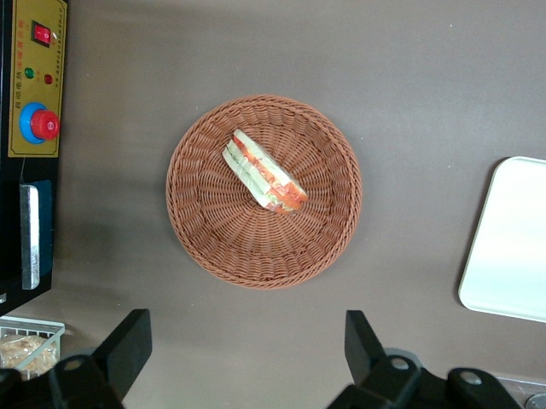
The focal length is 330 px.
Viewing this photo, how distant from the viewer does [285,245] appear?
1.805ft

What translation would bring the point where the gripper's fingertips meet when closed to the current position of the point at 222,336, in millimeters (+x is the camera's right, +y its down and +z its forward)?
(-85, 182, 440)

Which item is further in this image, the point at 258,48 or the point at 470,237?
the point at 470,237

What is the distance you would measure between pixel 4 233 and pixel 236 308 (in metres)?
0.36

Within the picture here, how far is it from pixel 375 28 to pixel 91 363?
547mm

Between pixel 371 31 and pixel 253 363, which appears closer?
pixel 371 31

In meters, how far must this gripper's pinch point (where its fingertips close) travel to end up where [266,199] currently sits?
0.26

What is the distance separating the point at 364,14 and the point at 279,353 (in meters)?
0.58

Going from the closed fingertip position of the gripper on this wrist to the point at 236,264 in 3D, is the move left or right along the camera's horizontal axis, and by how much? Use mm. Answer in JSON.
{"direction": "left", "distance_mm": 51}

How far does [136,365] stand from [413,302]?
54.3cm

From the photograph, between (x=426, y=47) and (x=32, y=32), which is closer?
(x=32, y=32)

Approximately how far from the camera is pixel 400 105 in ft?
1.69

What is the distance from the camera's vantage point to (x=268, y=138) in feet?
1.70

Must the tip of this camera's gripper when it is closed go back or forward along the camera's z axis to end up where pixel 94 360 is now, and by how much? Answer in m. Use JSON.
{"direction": "back", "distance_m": 0.052}

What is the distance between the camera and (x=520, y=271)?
0.56 m

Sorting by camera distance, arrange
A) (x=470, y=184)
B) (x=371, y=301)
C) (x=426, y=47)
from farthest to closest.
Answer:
1. (x=371, y=301)
2. (x=470, y=184)
3. (x=426, y=47)

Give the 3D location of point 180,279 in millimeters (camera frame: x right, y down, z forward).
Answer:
(-168, 126, 585)

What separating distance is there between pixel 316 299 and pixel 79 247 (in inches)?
16.86

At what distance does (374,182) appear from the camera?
1.768 ft

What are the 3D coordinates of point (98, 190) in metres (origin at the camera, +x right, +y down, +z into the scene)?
(-0.300, -0.032, 0.559)

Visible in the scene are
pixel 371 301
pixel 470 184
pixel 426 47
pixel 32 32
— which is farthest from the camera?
pixel 371 301

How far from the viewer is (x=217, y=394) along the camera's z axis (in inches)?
24.72

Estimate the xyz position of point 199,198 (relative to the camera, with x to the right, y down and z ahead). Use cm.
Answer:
(-12.4, -1.8, 54.1)

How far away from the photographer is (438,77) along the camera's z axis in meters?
0.50

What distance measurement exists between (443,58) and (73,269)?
2.324 ft

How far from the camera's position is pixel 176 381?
0.63 meters

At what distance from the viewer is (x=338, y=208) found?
519 mm
